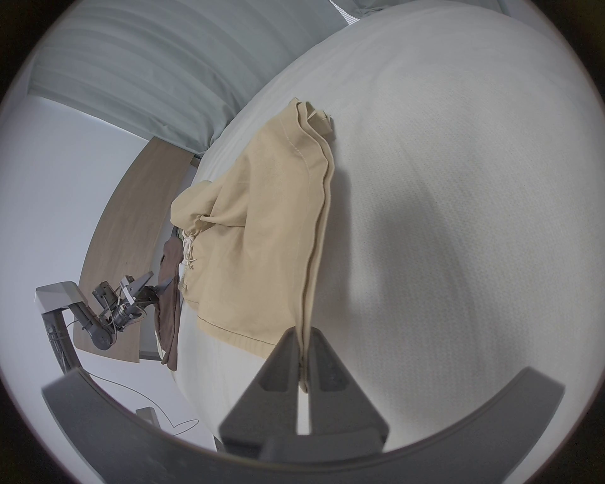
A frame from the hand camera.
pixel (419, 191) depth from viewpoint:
3.5 in
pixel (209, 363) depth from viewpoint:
8.0 in
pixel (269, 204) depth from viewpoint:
5.6 in
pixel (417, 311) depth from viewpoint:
2.9 in
